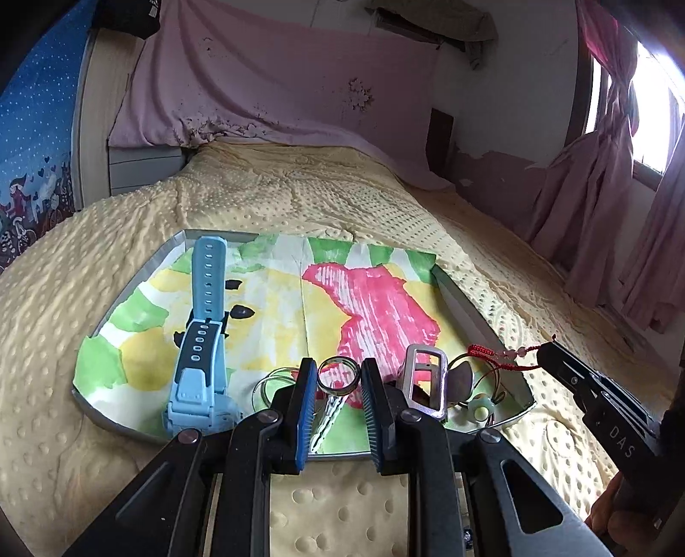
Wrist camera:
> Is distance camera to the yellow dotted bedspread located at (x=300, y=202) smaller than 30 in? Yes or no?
Yes.
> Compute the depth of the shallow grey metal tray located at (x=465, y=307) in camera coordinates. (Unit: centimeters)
It's about 29.1 cm away.
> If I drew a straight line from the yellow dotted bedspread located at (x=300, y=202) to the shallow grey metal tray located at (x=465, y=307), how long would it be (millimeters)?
Around 400 mm, point to point.
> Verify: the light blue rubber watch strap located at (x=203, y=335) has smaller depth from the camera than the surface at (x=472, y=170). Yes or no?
Yes.
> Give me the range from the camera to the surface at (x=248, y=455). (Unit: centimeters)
Around 5.7 cm.
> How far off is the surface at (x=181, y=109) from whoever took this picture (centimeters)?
82.8 cm from the camera.
